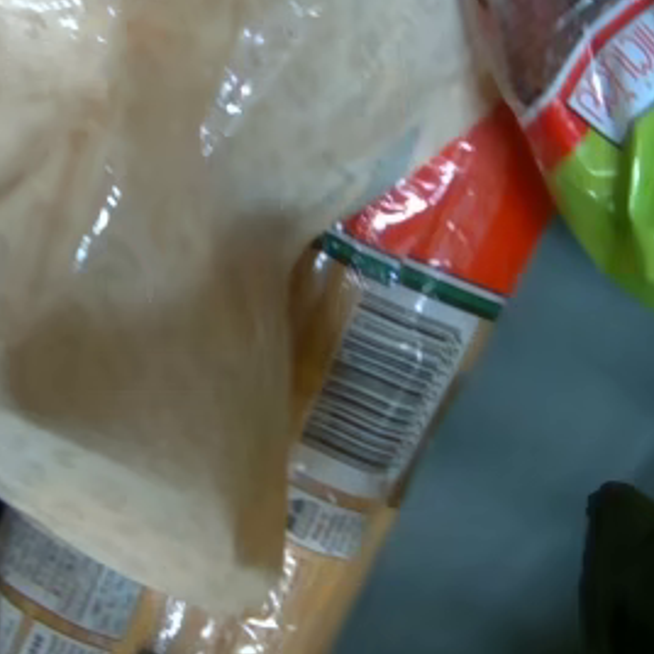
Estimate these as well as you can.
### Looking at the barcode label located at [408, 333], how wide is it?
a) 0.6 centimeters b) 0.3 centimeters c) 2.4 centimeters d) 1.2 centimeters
c) 2.4 centimeters

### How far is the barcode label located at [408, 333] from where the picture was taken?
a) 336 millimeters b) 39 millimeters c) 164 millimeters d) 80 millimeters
c) 164 millimeters

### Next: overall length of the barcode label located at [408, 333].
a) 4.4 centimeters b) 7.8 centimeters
a) 4.4 centimeters

